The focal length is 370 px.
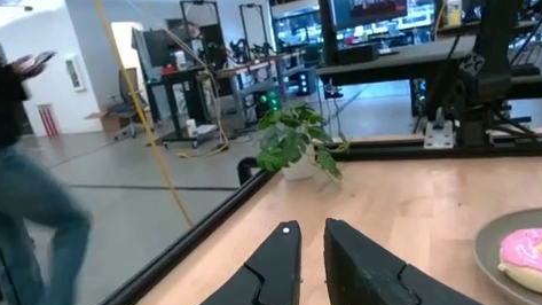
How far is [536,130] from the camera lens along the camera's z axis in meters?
0.685

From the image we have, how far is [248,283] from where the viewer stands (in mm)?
66

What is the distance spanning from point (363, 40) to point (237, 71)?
290.7 cm

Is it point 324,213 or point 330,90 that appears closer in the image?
point 324,213

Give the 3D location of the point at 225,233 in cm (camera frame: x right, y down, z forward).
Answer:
(-6.7, 11.8, 54.1)

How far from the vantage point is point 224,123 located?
4447 mm

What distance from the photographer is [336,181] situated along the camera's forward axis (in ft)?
2.180

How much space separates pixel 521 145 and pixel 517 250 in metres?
0.366

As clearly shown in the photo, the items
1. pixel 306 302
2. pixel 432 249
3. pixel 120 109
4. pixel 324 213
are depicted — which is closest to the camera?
pixel 306 302

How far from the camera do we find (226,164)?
10.951 ft

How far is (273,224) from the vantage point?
544 mm

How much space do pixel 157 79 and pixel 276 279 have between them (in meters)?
4.259

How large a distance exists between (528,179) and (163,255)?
1.767 ft

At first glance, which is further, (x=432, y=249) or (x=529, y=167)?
(x=529, y=167)

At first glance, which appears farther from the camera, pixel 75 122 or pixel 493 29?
pixel 75 122

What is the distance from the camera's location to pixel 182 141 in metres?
4.283

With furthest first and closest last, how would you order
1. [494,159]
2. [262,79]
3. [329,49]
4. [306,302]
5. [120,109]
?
[120,109]
[262,79]
[329,49]
[494,159]
[306,302]

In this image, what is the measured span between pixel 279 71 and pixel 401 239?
4.105 meters

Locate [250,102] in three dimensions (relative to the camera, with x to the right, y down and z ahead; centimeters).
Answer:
(-24.3, -58.6, 440.7)

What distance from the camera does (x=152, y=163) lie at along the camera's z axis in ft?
12.318

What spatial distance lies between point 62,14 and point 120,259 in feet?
13.934

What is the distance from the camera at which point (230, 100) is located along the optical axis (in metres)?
4.531

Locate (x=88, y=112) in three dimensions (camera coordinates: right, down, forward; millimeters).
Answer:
(-2540, -550, 5185)
